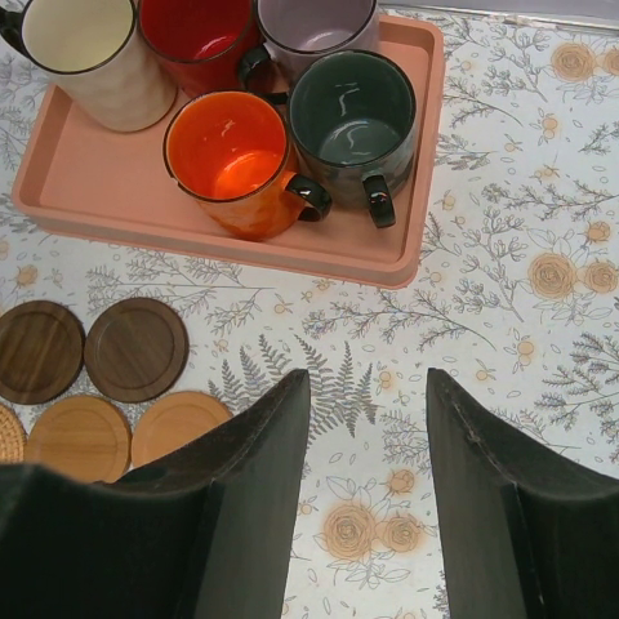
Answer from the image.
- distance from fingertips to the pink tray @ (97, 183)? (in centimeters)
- 40.4cm
